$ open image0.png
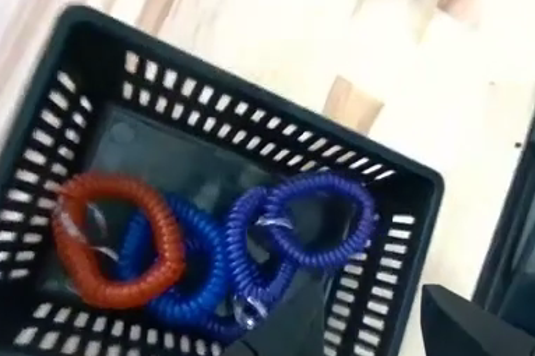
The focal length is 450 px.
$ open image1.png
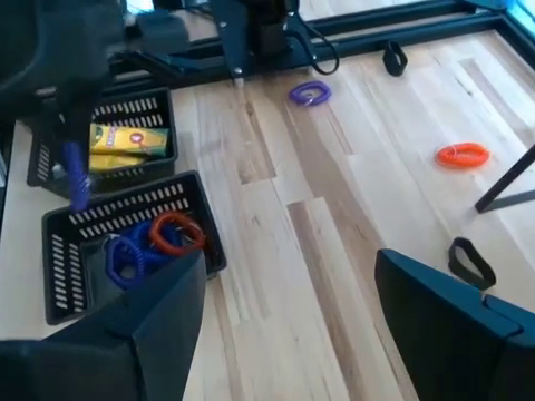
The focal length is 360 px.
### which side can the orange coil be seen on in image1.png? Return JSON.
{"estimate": "right"}

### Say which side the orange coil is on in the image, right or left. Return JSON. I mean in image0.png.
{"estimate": "left"}

